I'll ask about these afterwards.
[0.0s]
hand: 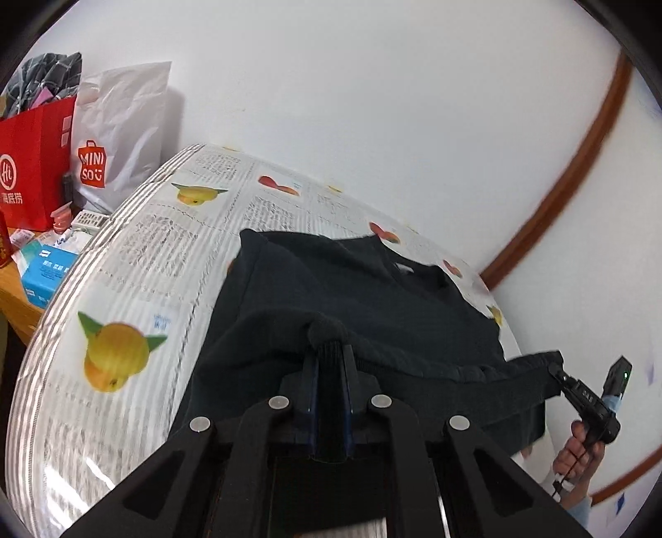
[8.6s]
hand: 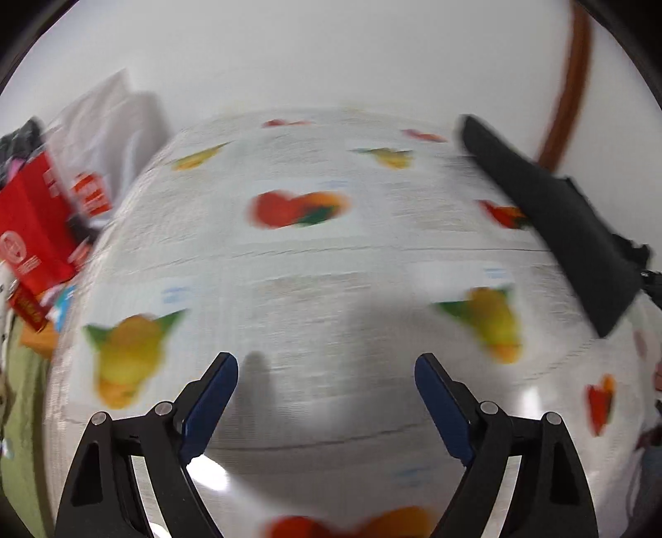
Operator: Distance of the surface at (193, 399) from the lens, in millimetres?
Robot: Roughly 71 millimetres
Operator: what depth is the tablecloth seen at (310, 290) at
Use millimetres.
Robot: Roughly 152 millimetres
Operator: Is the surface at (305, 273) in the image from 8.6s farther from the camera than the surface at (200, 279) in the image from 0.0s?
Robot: Nope
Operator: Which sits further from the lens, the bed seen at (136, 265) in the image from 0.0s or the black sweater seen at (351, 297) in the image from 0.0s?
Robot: The black sweater
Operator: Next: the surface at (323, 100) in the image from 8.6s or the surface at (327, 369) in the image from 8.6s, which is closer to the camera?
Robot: The surface at (327, 369) in the image from 8.6s
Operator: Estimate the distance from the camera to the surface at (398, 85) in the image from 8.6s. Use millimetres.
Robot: Roughly 378 millimetres
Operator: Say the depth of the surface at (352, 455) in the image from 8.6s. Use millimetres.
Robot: Roughly 96 millimetres
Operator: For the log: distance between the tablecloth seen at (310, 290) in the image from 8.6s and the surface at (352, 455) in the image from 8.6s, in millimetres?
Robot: Roughly 94 millimetres
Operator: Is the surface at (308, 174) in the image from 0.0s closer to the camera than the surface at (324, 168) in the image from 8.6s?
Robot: Nope
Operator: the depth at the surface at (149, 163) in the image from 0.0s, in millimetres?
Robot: Roughly 392 millimetres
